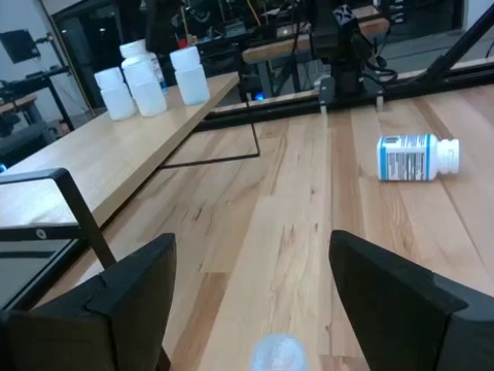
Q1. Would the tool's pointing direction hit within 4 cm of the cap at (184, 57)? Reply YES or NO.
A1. NO

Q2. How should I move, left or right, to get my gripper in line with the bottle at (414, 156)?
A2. right

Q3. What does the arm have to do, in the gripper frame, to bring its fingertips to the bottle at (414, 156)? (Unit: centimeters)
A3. 21.0 to the right, 3.9 down and 27.5 forward

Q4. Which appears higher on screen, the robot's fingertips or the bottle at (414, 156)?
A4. the bottle at (414, 156)

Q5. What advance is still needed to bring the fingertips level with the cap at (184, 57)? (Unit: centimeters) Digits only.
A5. 30.3

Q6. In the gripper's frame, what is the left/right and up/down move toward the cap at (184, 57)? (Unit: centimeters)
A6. 5.2 to the left and 6.7 up

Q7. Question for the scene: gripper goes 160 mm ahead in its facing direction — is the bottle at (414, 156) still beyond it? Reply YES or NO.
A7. YES

